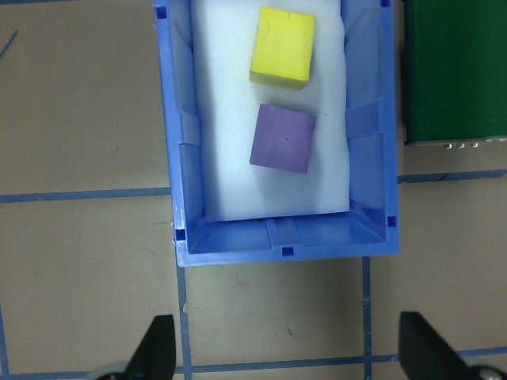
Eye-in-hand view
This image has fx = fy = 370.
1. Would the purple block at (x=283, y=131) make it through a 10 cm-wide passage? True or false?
True.
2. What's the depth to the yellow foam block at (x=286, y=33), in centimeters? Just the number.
35.7
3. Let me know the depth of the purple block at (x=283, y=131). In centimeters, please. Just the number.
36.8
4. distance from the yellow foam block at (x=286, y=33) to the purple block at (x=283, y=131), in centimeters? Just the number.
9.4
